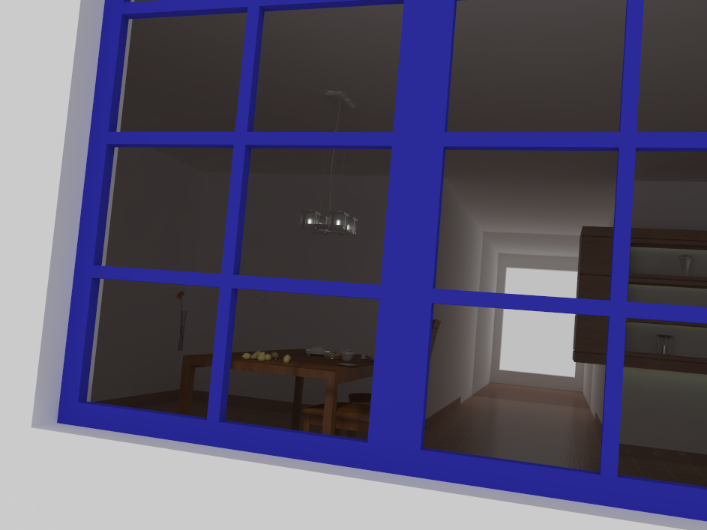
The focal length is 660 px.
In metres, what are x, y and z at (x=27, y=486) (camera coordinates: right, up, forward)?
(-0.76, -0.51, 1.55)

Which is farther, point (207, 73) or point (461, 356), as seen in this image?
point (461, 356)

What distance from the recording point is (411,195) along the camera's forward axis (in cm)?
143

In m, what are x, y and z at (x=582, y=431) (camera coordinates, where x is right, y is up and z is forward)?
(2.50, -1.81, 7.18)

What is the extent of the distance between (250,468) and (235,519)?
0.11 meters

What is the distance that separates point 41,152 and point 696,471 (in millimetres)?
5590

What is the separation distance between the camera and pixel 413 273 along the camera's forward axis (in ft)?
4.65

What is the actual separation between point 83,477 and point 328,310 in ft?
17.6

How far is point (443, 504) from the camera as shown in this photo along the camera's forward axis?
1.27 m

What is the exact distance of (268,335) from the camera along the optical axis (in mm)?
7036

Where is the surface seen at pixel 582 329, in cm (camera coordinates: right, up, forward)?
(200, -56, 577)

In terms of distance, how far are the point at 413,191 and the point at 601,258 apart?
481 centimetres

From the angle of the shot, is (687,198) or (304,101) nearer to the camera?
(304,101)

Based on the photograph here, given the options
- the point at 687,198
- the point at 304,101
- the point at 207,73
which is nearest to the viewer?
the point at 207,73

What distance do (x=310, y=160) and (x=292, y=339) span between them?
188 cm

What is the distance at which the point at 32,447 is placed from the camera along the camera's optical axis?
5.10ft

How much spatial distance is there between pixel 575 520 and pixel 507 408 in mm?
7794

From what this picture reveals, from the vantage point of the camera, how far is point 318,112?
489 centimetres

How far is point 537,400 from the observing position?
10.0m

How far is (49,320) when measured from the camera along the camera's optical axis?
160cm

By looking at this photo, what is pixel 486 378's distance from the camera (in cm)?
1214

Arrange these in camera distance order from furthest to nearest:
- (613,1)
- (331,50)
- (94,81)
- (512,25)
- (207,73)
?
(207,73) > (331,50) > (512,25) > (613,1) > (94,81)

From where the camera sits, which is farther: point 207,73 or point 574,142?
point 207,73
